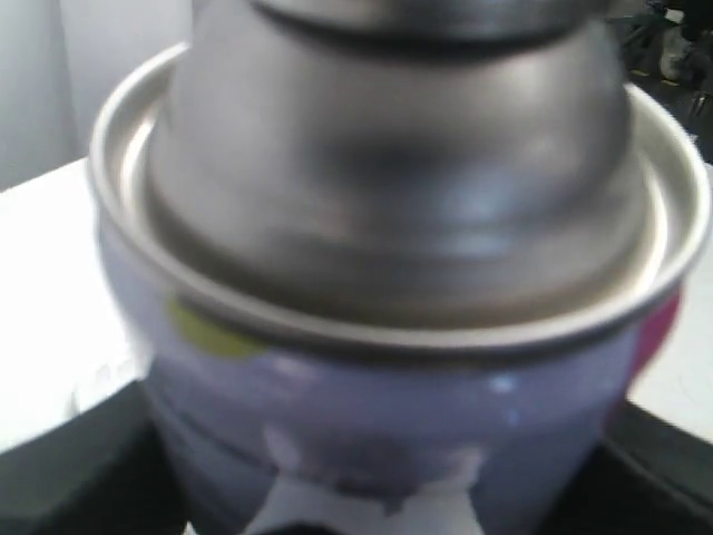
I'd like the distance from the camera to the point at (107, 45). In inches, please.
23.0 inches
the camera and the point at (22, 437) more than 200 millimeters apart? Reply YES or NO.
YES
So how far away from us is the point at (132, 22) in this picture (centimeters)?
58.7 centimeters
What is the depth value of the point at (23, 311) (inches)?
15.0 inches
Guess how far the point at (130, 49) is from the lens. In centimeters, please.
60.0 centimeters
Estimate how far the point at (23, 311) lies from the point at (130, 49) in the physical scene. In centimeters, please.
33.8 centimeters
